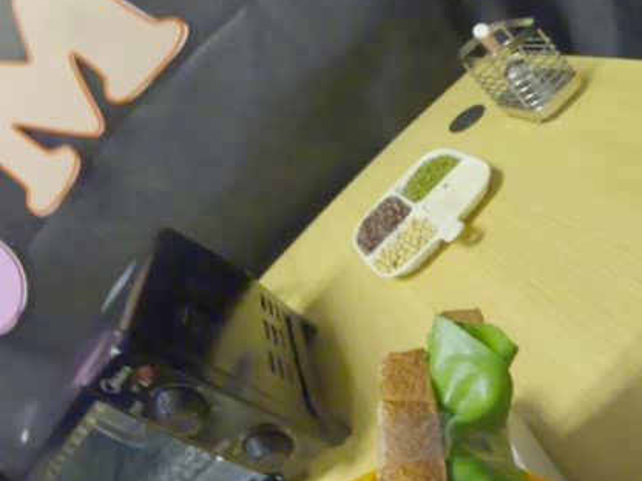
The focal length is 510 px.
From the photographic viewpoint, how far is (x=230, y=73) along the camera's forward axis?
2.238 ft

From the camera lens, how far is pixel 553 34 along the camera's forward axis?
0.740m

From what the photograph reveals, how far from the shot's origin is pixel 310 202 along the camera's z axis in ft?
2.567

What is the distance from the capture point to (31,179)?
689 mm

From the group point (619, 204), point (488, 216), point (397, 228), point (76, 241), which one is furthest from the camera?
point (76, 241)

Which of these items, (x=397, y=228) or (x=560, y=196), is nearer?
(x=560, y=196)

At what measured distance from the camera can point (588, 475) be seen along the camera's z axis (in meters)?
0.195

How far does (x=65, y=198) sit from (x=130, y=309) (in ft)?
1.639

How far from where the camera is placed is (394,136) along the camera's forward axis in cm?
75.9

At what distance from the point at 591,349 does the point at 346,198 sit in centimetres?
53.0

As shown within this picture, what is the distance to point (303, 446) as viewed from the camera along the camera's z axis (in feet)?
1.097

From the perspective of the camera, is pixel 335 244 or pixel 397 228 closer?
pixel 397 228

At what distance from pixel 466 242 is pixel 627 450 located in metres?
0.270

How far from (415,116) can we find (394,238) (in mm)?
339

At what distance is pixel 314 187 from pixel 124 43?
0.388 m

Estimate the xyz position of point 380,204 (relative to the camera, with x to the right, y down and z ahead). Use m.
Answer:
(0.066, -0.047, 0.567)

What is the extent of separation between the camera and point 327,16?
665 mm

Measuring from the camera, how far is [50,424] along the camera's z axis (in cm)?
30.7

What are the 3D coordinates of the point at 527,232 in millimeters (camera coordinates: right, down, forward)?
(164, -9, 382)

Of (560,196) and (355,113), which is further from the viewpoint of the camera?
(355,113)

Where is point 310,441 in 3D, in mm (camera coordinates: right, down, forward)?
(-14, 162, 336)

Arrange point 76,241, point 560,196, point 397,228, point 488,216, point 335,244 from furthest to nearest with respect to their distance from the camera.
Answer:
point 76,241, point 335,244, point 397,228, point 488,216, point 560,196

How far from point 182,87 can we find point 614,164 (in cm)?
57.5
